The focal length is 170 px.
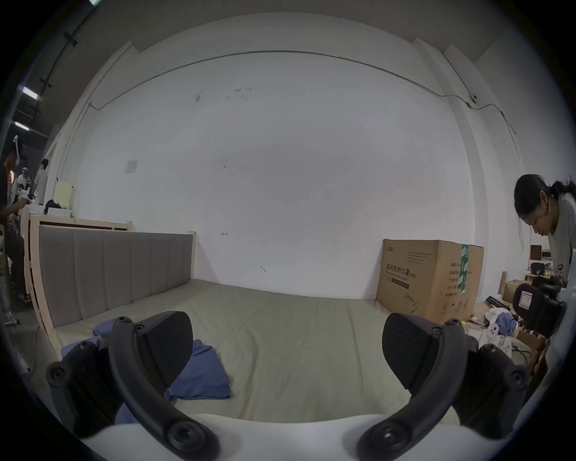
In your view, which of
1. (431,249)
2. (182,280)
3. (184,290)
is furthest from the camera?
(182,280)

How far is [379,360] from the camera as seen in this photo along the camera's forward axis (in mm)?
450

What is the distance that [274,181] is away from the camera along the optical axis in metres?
1.28

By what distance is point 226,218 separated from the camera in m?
1.27

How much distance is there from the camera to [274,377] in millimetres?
379

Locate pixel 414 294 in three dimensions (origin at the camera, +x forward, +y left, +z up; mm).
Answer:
(753, -717, -360)

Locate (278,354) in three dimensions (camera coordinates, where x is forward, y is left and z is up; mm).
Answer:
(502, 35, -434)

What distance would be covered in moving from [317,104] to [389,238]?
4.494 ft

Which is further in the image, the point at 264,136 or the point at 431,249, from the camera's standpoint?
the point at 264,136

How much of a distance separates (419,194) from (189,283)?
2.07 meters

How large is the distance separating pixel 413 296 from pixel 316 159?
3.892 feet

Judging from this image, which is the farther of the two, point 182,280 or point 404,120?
point 404,120

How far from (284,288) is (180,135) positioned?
5.737ft

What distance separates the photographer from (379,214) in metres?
1.24

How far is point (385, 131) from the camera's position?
50.03 inches

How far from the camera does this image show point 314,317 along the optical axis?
2.775 feet

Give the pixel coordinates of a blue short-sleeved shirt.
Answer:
(202,374)

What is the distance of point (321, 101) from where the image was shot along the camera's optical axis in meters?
1.30
